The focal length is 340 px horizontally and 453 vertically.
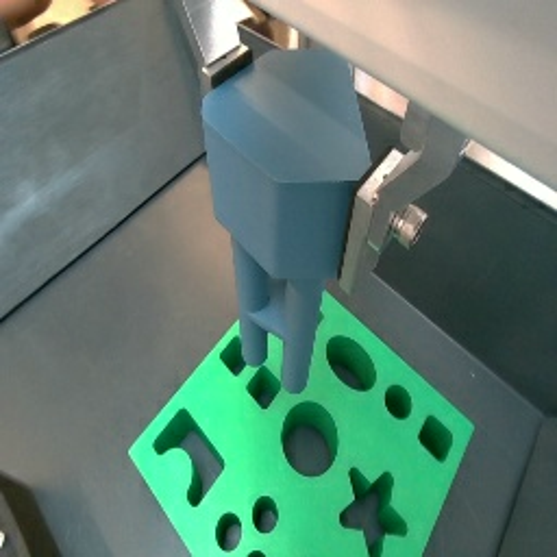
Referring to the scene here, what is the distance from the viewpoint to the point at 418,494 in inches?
11.52

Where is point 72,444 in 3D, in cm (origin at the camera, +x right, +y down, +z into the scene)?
(-21.5, 13.5, 36.2)

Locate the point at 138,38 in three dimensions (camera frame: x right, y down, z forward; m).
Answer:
(-0.202, -0.271, 0.506)

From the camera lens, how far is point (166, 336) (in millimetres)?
422

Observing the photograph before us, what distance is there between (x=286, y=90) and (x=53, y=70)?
449 mm

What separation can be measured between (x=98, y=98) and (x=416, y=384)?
499mm

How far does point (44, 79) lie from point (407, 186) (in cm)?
51.0

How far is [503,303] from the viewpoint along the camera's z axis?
35.1cm

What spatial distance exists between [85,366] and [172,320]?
0.108 meters

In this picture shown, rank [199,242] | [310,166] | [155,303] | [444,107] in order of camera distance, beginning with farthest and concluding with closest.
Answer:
[199,242] → [155,303] → [310,166] → [444,107]

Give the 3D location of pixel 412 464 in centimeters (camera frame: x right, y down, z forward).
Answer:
(12.6, 12.6, 30.4)

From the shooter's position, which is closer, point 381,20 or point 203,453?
point 381,20

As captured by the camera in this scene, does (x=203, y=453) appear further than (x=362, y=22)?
Yes

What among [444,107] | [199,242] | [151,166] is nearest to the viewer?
[444,107]

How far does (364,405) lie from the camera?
32.9cm

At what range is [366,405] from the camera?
0.329 meters

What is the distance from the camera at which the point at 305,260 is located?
0.138m

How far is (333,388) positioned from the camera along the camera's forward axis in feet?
1.108

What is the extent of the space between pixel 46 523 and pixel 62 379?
116mm

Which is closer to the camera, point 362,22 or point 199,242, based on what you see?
point 362,22

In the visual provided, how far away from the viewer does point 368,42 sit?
0.072 m

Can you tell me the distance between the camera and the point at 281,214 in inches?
4.81

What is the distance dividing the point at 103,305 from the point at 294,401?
27.5cm
